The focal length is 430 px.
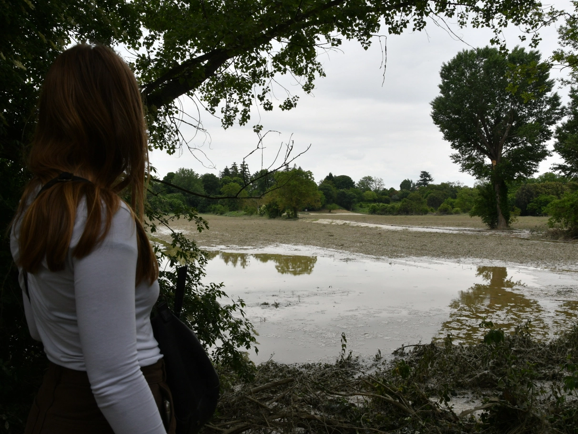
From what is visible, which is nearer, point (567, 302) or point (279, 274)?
point (567, 302)

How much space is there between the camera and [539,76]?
25.1 ft

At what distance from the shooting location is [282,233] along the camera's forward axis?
1175 inches

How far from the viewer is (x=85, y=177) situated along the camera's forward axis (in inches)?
42.5

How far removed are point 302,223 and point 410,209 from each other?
104ft

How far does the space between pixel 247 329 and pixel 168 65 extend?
2.41m

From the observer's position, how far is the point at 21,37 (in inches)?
107

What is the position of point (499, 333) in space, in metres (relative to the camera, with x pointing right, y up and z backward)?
(1.63, -0.90, -3.38)

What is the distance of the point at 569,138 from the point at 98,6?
28.1 meters

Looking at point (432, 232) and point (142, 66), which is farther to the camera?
point (432, 232)

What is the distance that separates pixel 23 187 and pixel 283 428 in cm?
237

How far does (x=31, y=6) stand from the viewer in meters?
2.62

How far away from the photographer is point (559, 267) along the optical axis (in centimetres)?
1370

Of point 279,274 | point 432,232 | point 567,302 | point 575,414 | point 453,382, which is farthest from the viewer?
point 432,232

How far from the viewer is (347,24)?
3.71m

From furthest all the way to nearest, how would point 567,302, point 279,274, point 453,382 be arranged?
point 279,274, point 567,302, point 453,382

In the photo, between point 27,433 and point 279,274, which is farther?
point 279,274

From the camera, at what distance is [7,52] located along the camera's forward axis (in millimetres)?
2620

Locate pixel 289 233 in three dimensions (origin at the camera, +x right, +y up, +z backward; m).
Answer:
(0.00, -1.13, -29.76)

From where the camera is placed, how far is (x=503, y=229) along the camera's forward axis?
30160 millimetres

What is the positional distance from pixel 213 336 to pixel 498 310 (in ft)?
22.3

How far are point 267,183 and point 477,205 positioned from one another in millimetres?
31322

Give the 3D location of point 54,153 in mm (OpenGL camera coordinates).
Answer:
(-589, 158, -1084)
